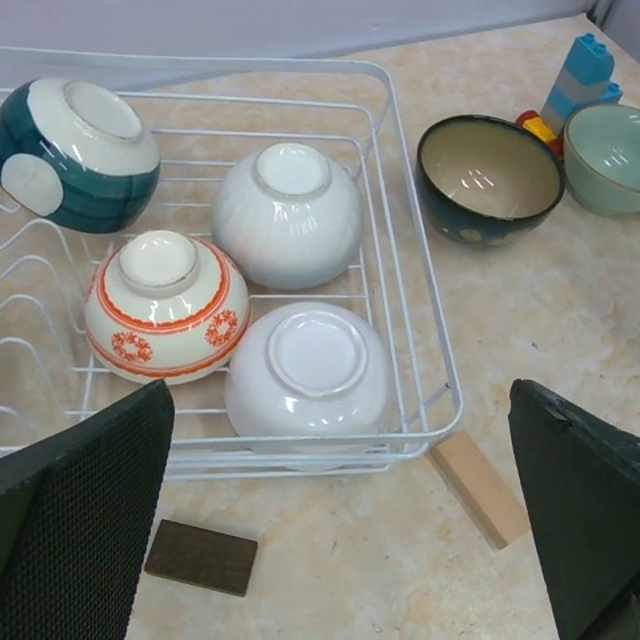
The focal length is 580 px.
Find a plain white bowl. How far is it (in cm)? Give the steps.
Pixel: (287, 212)
Endpoints: (212, 216), (362, 216)
Apparent size = 362 - 212 = 150 px
True size ≈ 10.9 cm
Distance from the camera = focal length × true size / apparent size = 580 × 10.9 / 150 = 42.1 cm
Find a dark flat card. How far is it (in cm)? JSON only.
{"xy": [200, 558], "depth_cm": 33.3}
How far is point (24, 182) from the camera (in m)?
0.364
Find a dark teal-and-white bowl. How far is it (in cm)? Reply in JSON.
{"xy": [70, 152], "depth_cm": 36.1}
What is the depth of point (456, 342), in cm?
45.1
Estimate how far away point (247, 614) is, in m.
0.332
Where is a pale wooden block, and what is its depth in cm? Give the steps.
Pixel: (478, 487)
Endpoints: (444, 438), (516, 539)
Apparent size = √((516 - 444)² + (539 - 438)²) = 124 px
True size ≈ 7.6 cm
Distance from the camera = focal length × true size / apparent size = 580 × 7.6 / 124 = 35.5 cm
